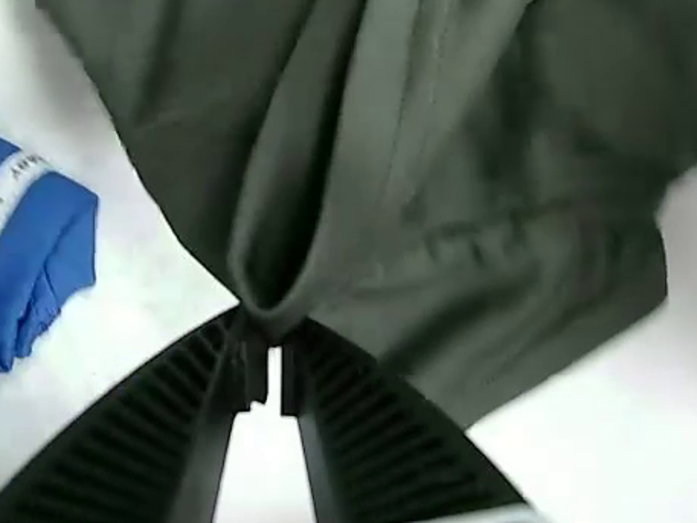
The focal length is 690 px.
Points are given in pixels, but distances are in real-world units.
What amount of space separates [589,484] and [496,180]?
0.424ft

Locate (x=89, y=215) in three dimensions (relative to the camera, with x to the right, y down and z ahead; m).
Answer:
(-0.087, -0.015, 0.225)

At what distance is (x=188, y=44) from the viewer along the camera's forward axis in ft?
0.65

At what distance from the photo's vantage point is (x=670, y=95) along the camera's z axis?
216mm

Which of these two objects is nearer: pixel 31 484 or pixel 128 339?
pixel 31 484

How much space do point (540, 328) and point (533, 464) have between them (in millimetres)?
62

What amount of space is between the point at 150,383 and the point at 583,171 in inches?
6.43

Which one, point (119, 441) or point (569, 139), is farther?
point (569, 139)

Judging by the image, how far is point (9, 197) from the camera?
213 mm

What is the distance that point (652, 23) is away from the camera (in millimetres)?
208

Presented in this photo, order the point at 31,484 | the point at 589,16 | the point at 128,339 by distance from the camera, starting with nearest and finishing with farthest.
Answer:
1. the point at 31,484
2. the point at 589,16
3. the point at 128,339

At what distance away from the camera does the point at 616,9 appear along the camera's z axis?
8.16 inches

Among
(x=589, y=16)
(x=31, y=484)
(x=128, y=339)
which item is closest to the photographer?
(x=31, y=484)

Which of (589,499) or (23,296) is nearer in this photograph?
(23,296)

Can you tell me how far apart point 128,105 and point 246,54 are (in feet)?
0.12

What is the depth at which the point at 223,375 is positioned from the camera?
11.5cm

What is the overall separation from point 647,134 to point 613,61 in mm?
26

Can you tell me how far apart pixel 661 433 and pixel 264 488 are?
0.15 metres

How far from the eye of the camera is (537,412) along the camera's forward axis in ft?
0.86

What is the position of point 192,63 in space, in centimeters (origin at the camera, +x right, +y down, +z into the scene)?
(-4.6, -5.9, 20.1)

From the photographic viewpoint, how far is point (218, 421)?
111mm

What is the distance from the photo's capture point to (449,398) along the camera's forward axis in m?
0.24

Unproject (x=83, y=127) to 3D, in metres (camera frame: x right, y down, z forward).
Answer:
(-0.089, -0.045, 0.224)
